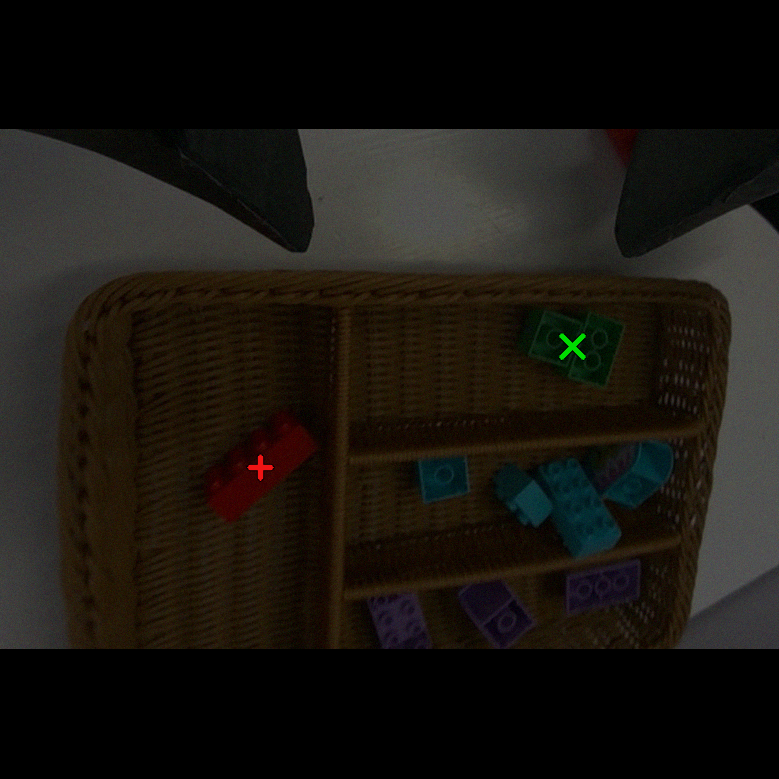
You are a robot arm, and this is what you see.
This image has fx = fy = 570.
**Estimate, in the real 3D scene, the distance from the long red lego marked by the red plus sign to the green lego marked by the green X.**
8.1 inches

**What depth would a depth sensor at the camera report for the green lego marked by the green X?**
14.8 inches

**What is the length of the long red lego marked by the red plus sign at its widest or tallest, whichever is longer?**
2.6 inches

